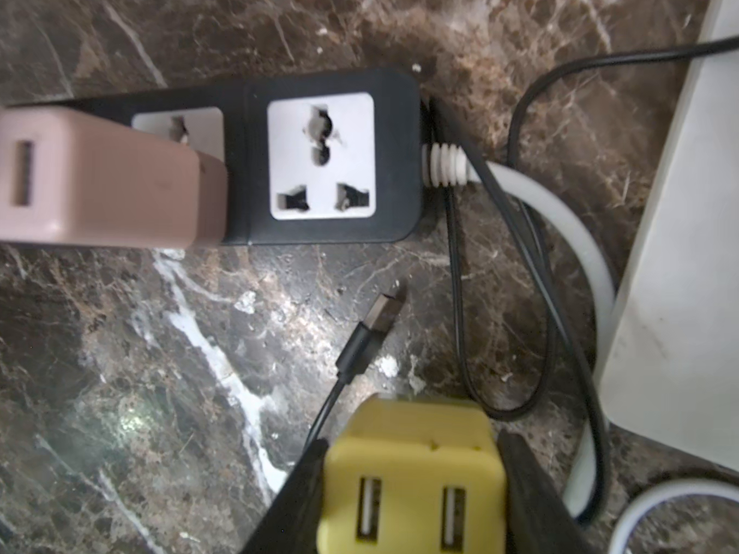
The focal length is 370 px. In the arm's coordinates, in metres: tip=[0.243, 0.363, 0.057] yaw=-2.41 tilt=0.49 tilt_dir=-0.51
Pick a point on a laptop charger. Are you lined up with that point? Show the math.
Laptop charger: pixel (412, 488)
Spot straight below the gripper: (416, 458)
Error right in the image ≈ 0.002 m
Error up in the image ≈ 0.002 m
Image right, in the arm's axes = (cos(yaw), sin(yaw)) = (cos(-2.41), sin(-2.41)) = (-0.744, -0.668)
Image up, in the arm's axes = (-sin(yaw), cos(yaw)) = (0.668, -0.744)
Move = error right · image right + error up · image up = 0.002 · (-0.744, -0.668) + 0.002 · (0.668, -0.744) = (0.000, -0.003) m
Target = tip + move = (0.243, 0.363) + (0.000, -0.003) = (0.243, 0.360) m
Distance to move = √(0.000² + (-0.003)²) = 0.003 m
Lined up (within 0.02 m)? 0.003 < 0.02, so yes
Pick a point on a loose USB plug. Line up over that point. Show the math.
Loose USB plug: pixel (383, 313)
Spot straight below the gripper: (416, 458)
Error right in the image ≈ -0.019 m
Error up in the image ≈ 0.029 m
Image right, in the arm's axes = (cos(yaw), sin(yaw)) = (cos(-2.41), sin(-2.41)) = (-0.744, -0.668)
Image up, in the arm's axes = (-sin(yaw), cos(yaw)) = (0.668, -0.744)
Move = error right · image right + error up · image up = -0.019 · (-0.744, -0.668) + 0.029 · (0.668, -0.744) = (0.034, -0.009) m
Target = tip + move = (0.243, 0.363) + (0.034, -0.009) = (0.277, 0.354) m
Distance to move = √(0.034² + (-0.009)²) = 0.035 m
Lined up before the move (within 0.02 m)? 0.035 ≥ 0.02, so no
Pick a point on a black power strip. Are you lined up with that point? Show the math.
Black power strip: pixel (401, 92)
Spot straight below the gripper: (416, 458)
Error right in the image ≈ -0.007 m
Error up in the image ≈ 0.092 m
Image right, in the arm's axes = (cos(yaw), sin(yaw)) = (cos(-2.41), sin(-2.41)) = (-0.744, -0.668)
Image up, in the arm's axes = (-sin(yaw), cos(yaw)) = (0.668, -0.744)
Move = error right · image right + error up · image up = -0.007 · (-0.744, -0.668) + 0.092 · (0.668, -0.744) = (0.067, -0.064) m
Target = tip + move = (0.243, 0.363) + (0.067, -0.064) = (0.310, 0.299) m
Distance to move = √(0.067² + (-0.064)²) = 0.093 m
Lined up (within 0.02 m)? 0.093 ≥ 0.02, so no
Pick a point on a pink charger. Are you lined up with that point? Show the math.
Pink charger: pixel (80, 178)
Spot straight below the gripper: (416, 458)
Error right in the image ≈ -0.064 m
Error up in the image ≈ 0.062 m
Image right, in the arm's axes = (cos(yaw), sin(yaw)) = (cos(-2.41), sin(-2.41)) = (-0.744, -0.668)
Image up, in the arm's axes = (-sin(yaw), cos(yaw)) = (0.668, -0.744)
Move = error right · image right + error up · image up = -0.064 · (-0.744, -0.668) + 0.062 · (0.668, -0.744) = (0.089, -0.003) m
Target = tip + move = (0.243, 0.363) + (0.089, -0.003) = (0.332, 0.360) m
Distance to move = √(0.089² + (-0.003)²) = 0.089 m
Lined up (within 0.02 m)? 0.089 ≥ 0.02, so no
